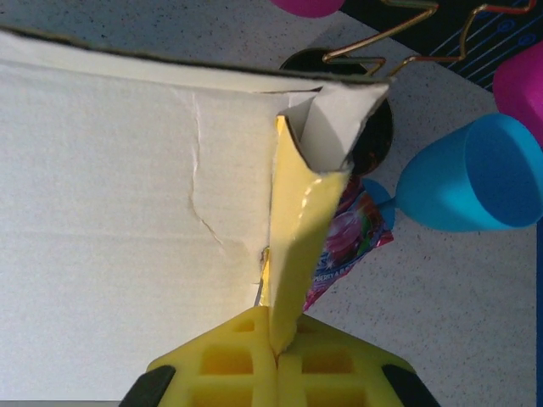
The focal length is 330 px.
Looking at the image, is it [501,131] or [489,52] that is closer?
[501,131]

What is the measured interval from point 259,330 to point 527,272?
52.0 centimetres

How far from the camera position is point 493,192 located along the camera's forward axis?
9.56 inches

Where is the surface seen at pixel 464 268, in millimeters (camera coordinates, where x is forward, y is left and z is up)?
(416, -242, -78)

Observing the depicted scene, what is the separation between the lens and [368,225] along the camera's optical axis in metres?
0.329

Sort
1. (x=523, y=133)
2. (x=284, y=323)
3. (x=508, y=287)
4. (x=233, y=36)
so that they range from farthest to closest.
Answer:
(x=508, y=287), (x=233, y=36), (x=523, y=133), (x=284, y=323)

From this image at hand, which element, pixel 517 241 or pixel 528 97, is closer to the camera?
pixel 528 97

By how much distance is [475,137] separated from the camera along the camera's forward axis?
0.241 metres

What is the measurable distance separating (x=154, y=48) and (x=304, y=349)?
34.3 cm

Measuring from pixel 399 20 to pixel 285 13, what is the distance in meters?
0.149

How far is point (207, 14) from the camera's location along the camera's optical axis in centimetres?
35.6

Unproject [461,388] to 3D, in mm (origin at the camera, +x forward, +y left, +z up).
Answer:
(381, -219, -211)

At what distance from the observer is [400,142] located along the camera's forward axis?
0.417 meters

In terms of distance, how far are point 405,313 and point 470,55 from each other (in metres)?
0.356

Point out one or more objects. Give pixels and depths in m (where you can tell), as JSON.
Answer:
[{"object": "blue cup", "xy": [475, 174]}, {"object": "purple snack packet", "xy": [356, 233], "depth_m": 0.320}, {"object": "paper box", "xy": [127, 212]}]

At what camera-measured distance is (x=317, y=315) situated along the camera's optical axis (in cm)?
33.6

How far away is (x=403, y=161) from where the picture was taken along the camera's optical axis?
414 mm

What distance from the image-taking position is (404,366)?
62mm
